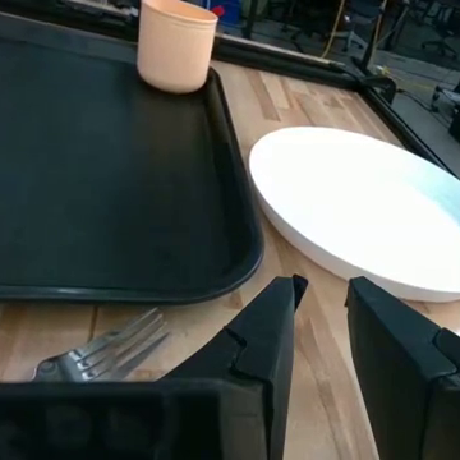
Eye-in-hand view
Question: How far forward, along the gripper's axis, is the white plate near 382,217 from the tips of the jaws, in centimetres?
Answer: 30.5 cm

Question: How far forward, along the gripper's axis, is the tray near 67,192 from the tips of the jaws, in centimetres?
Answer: 21.4 cm

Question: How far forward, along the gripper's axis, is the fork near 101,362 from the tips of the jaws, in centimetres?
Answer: 7.9 cm

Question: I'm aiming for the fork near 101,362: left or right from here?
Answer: left

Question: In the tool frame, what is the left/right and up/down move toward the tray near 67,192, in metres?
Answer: 0.185 m left, 0.029 m down

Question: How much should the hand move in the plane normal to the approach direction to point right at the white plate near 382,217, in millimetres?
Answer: 81 mm right, 80 mm down

